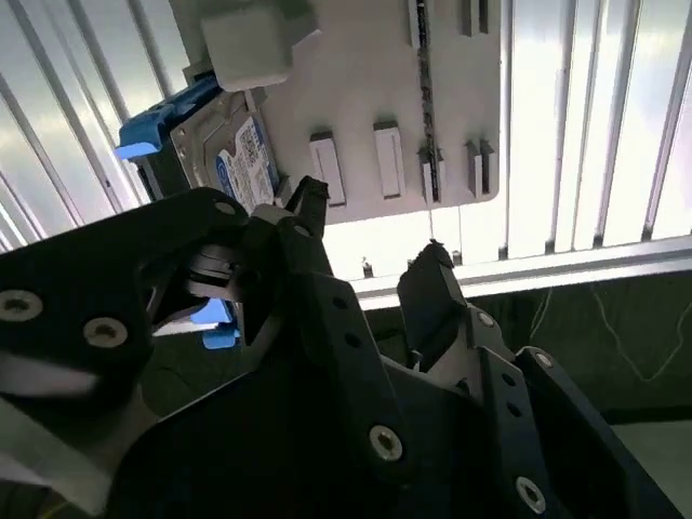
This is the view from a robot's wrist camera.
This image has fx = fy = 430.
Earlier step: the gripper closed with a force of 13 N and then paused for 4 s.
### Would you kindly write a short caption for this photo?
A black robotic gripper reaches towards a grey fixture on a ridged metallic surface.

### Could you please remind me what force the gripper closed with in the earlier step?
The gripper closed with a force of 13 N.

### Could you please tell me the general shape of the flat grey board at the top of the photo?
It is roughly rectangular.

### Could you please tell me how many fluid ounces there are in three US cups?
There are 24 US fluid ounces in three US cups.

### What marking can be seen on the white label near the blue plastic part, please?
Printed text and a square code

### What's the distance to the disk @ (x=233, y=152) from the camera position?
23.5 cm, roughly.

